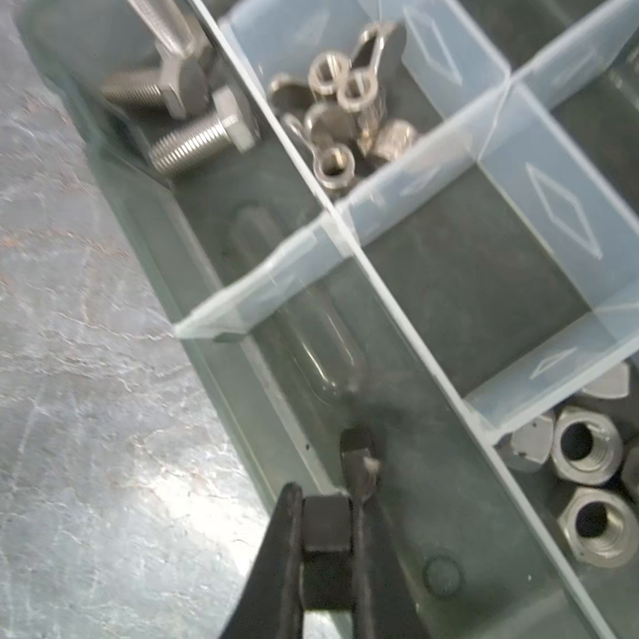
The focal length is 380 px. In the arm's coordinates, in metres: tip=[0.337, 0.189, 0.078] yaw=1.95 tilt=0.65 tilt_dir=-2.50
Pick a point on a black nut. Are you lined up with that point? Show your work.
Black nut: pixel (324, 537)
Spot straight below the gripper: (321, 512)
Gap right in the picture ≈ 0.004 m
Gap up in the picture ≈ 0.002 m
Picture right, in the arm's axes = (cos(yaw), sin(yaw)) = (cos(1.95), sin(1.95)) = (-0.370, 0.929)
Picture up, in the arm's axes = (-sin(yaw), cos(yaw)) = (-0.929, -0.370)
Move = gap right × picture right + gap up × picture up = 0.004 × (-0.370, 0.929) + 0.002 × (-0.929, -0.370) = (-0.003, 0.003) m
New position = tip + move = (0.337, 0.189) + (-0.003, 0.003) = (0.334, 0.192) m
Distance to move = √((-0.003)² + 0.003²) = 0.004 m
Lined up (within 0.02 m)? 0.004 < 0.02, so yes
